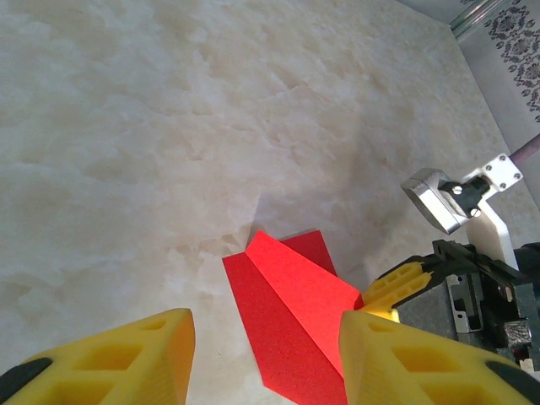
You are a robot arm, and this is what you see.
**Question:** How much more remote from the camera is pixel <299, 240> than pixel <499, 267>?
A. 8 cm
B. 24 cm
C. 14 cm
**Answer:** A

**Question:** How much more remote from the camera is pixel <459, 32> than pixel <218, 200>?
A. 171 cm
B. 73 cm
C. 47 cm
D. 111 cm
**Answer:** C

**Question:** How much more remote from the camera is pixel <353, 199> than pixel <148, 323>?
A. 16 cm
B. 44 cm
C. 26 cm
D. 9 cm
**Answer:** C

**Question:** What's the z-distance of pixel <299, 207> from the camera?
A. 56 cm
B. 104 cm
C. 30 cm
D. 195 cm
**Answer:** C

